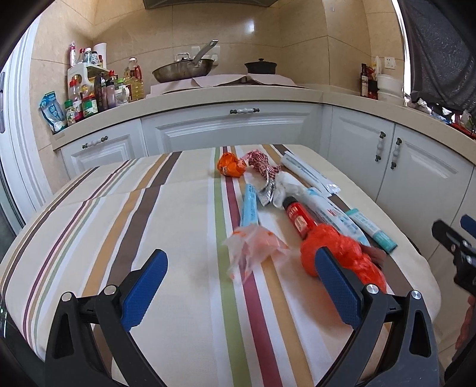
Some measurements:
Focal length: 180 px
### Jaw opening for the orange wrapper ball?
52 millimeters

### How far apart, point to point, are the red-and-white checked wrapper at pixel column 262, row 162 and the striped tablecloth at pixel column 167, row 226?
198 millimeters

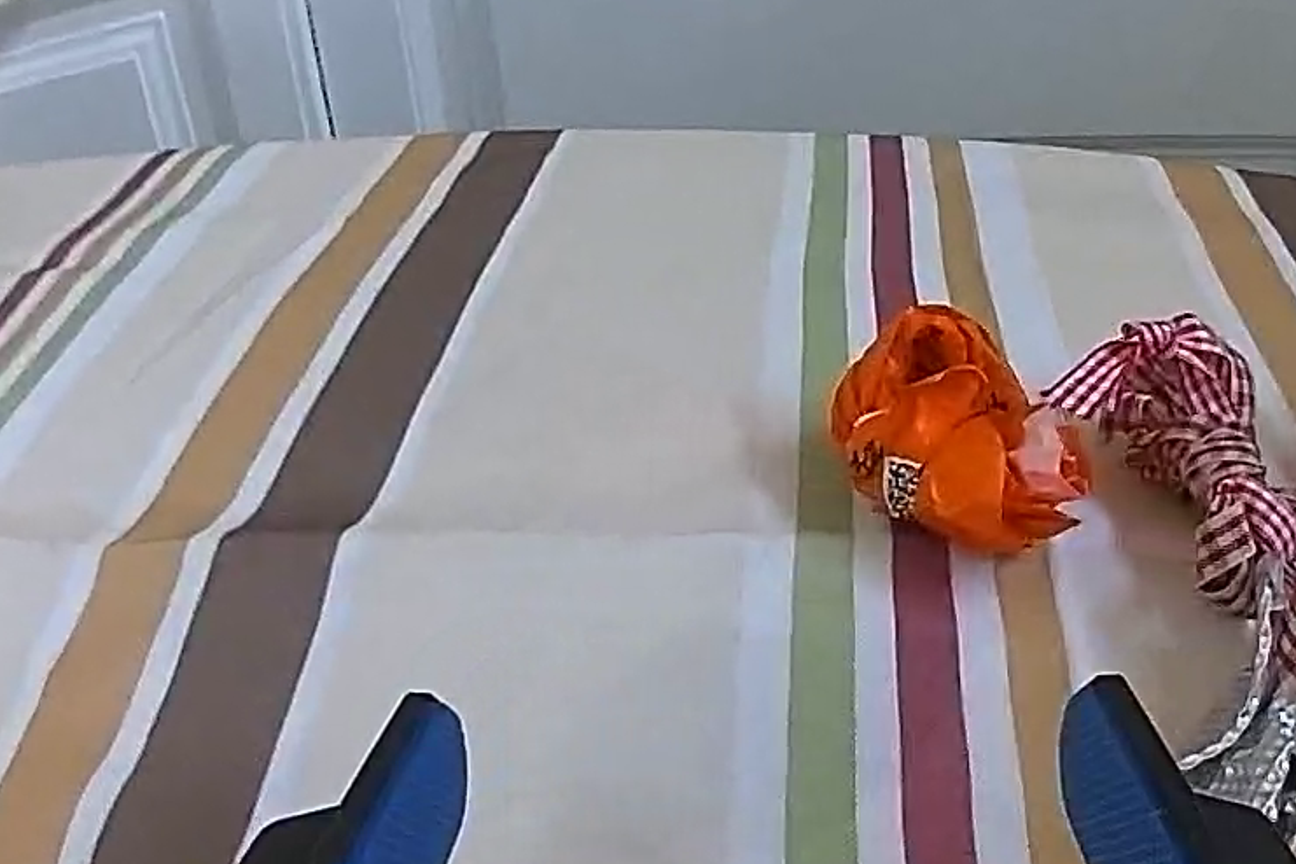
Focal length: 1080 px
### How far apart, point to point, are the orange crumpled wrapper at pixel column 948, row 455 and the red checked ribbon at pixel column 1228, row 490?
59 millimeters

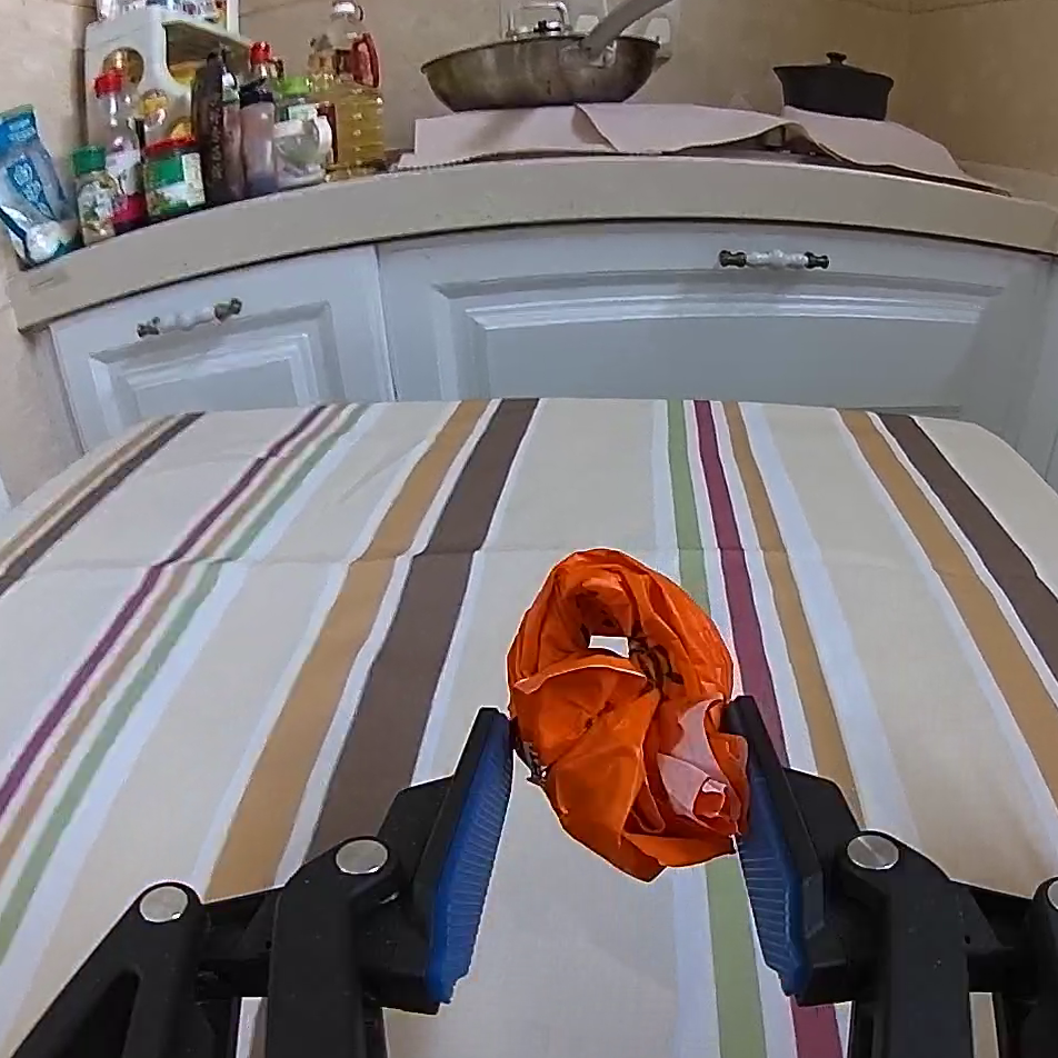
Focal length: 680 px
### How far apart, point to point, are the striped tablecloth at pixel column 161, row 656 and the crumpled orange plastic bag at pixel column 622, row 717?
265 millimeters

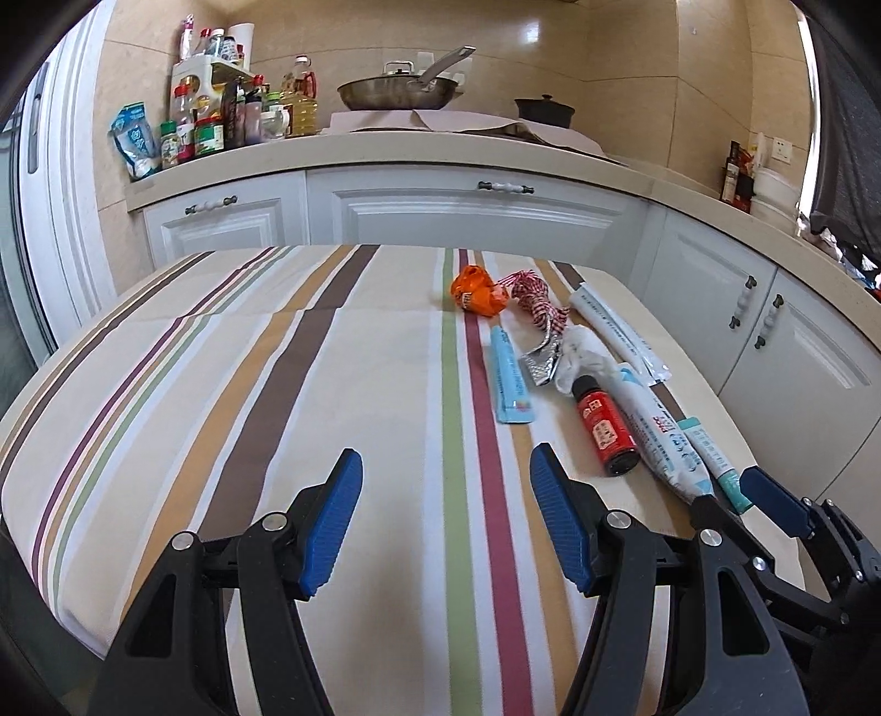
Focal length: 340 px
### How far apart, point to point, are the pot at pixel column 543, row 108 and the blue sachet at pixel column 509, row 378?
924 millimeters

